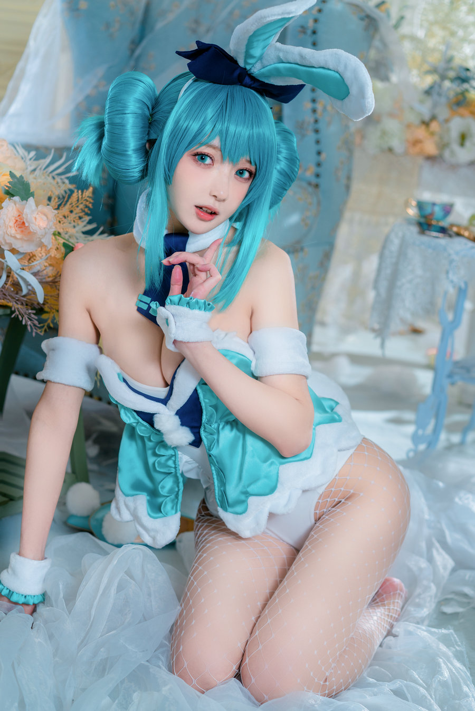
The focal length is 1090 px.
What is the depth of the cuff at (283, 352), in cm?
169.0
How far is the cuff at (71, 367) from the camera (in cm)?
171.0
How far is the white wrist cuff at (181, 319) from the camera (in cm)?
159.0
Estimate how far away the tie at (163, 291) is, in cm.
164.0
